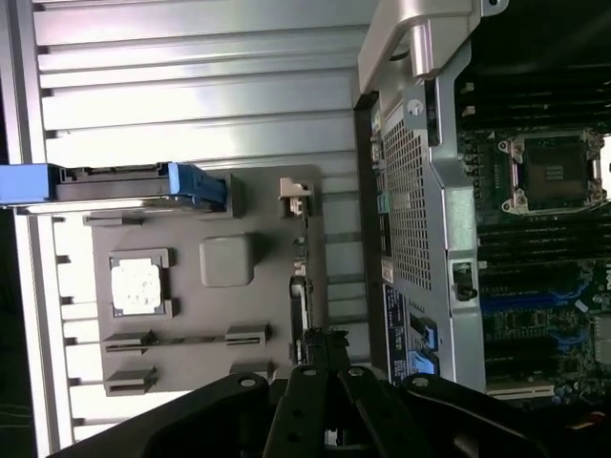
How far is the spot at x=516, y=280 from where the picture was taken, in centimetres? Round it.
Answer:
It's 34 centimetres away.
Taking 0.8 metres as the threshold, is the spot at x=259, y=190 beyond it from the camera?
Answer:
nope
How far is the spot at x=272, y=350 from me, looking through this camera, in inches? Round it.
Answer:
About 14 inches from the camera.
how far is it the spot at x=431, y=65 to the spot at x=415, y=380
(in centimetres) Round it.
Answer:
They're about 16 centimetres apart.
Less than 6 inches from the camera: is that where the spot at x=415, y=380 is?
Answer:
yep
